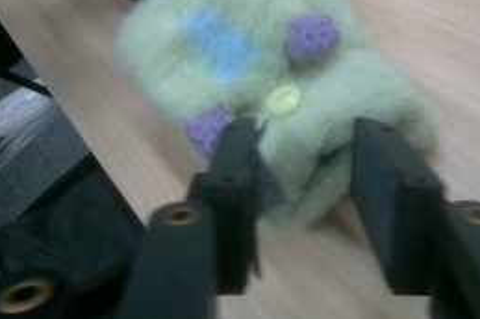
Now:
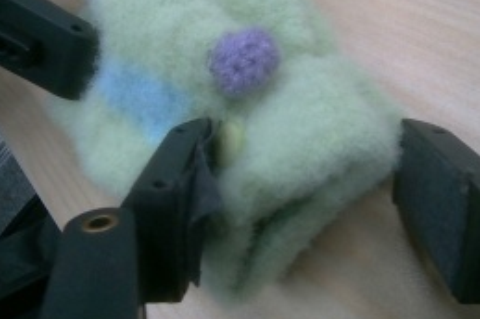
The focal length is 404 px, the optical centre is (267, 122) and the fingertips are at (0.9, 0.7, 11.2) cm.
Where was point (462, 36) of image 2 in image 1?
[478, 48]
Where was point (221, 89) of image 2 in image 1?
[291, 52]
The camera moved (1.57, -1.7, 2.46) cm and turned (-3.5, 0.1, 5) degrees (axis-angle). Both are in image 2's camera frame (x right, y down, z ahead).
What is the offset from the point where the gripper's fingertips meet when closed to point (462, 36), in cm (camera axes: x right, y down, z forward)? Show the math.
Match in image 1: (478, 48)
Lens distortion: small
Corrected for the turn = (478, 48) rotated by (3.5, -0.1, -5) degrees = (472, 4)
Parallax in y = 4 - 36 = -32 px
Pixels from centre = 4 - 122 = -118 px
Depth = (focal length * move down - pixels from centre * move ahead) / parallax = (404 * (-1.7) - (-118) * 2.46) / (-32) = (-686.8 - (-290.28)) / (-32) = -396.52 / (-32) = 12.4 cm
Right of the camera = (x - centre x) * depth / focal length = (462 - 267) * 12.4 / 404 = 6.0 cm
Down from the camera = (y - centre y) * depth / focal length = (36 - 122) * 12.4 / 404 = -2.6 cm
Offset = (right, down, depth) - fingertips = (6.0, -2.6, 12.4) - (0.9, 0.7, 11.2) = (5.1, -3.3, 1.2) cm
Is that point where the fingertips would close? no
